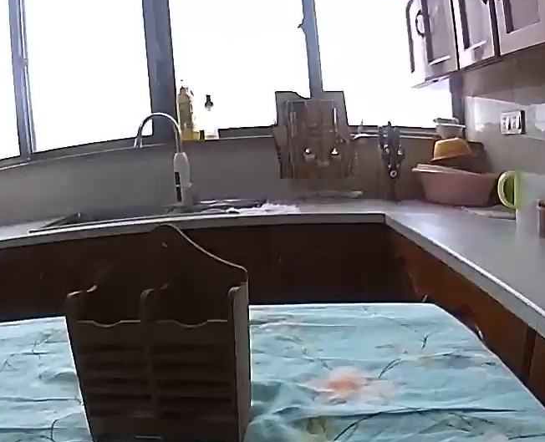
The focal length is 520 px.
The spot at 7,271 is more remote from the camera than the spot at 389,439 by 1.07 m.
The spot at 265,27 is more remote from the camera than the spot at 95,236 by 0.57 m.
The spot at 453,187 is more remote from the camera than the spot at 273,221 by 0.22 m.
The spot at 280,121 sits 1.78 m from the camera.
As the crow flies, the spot at 265,27 to the spot at 453,187 is 0.97 m.
The distance from the spot at 389,439 to the spot at 7,271 is 1.41 m.
The spot at 273,221 and the spot at 95,236 sit about 0.51 m from each other.
